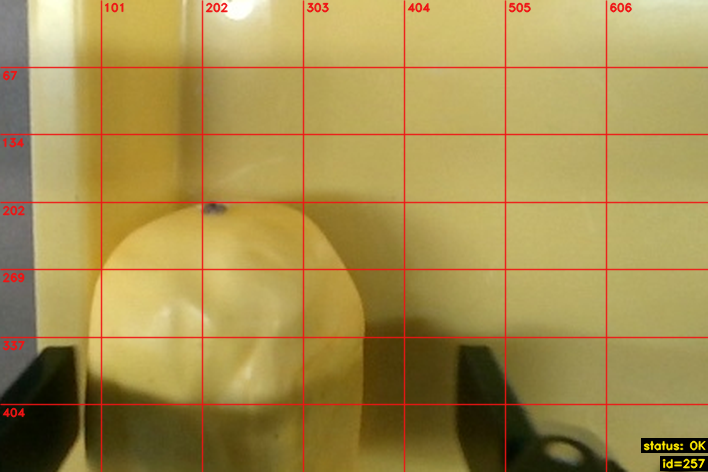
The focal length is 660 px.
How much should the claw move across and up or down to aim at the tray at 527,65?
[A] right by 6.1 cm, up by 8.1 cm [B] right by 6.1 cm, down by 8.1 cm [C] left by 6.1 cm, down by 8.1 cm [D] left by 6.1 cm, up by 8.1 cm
A
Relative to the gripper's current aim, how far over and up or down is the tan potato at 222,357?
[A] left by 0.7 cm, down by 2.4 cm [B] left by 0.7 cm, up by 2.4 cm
B
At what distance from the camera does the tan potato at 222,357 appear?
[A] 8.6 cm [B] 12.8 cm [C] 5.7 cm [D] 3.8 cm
B
